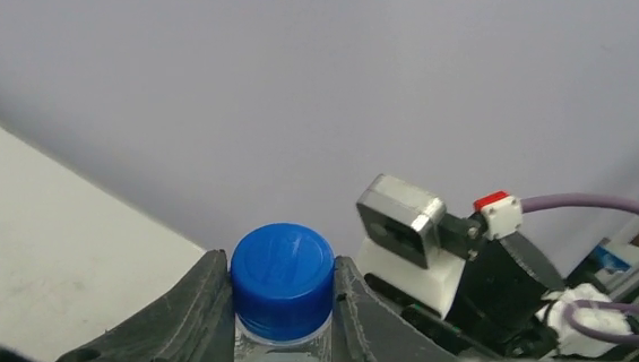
what depth is the point at column 361, row 10 at
Roughly is fine. Reply in plain English.
=> The range from the camera to the point at column 361, row 10 is 64 cm.
The point at column 5, row 46 to the point at column 516, row 79, how far? Roughly is fine. Reply in plain English.
=> The point at column 516, row 79 lies at a distance from the point at column 5, row 46 of about 76 cm.
From the camera's point of view, which is nearer: the point at column 400, row 334 or the point at column 299, row 249? Reply in plain English.
=> The nearer to the camera, of the point at column 400, row 334 and the point at column 299, row 249, is the point at column 400, row 334.
For the point at column 143, row 189 and the point at column 516, row 79, which is farther from the camera? Reply in plain English.
=> As for the point at column 143, row 189 and the point at column 516, row 79, the farther away is the point at column 143, row 189.
depth of the point at column 5, row 46
Roughly is fine. Reply in plain English.
=> The camera is separated from the point at column 5, row 46 by 75 cm.
